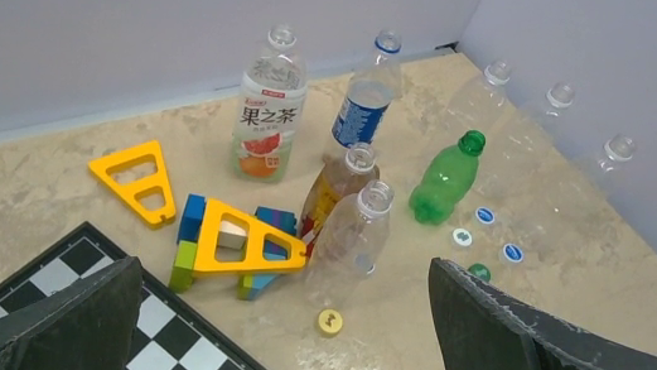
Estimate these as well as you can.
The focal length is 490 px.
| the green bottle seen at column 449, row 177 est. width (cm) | 5.8 |
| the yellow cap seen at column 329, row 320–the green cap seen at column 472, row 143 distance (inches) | 10.7 |
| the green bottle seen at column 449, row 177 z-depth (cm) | 62.5 |
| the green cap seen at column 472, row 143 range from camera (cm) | 59.6 |
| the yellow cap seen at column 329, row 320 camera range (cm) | 57.0 |
